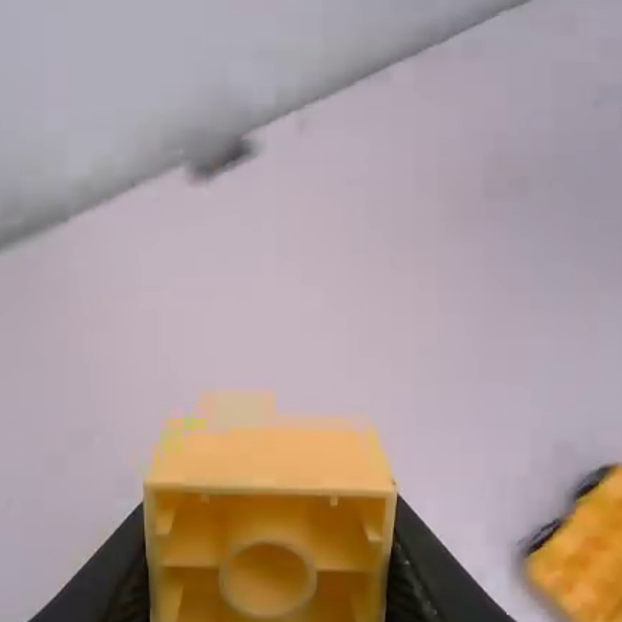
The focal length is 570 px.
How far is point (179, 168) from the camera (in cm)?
46.3
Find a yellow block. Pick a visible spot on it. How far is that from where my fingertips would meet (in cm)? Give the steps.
Where the fingertips would meet: at (267, 524), depth ≈ 9.5 cm
Yellow block: at (270, 466), depth ≈ 7.3 cm
Ahead = object depth − fingertip depth = 7.3 − 9.5 = -2.2 cm
Right of the fingertips ≈ 0.0 cm
Down from the fingertips ≈ -1.5 cm
Straight-line distance = √(ahead² + right² + down²) = √((-2.2)² + 0.0² + (-1.5)²) = 2.7 cm
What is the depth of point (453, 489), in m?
0.326
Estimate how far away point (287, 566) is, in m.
0.078
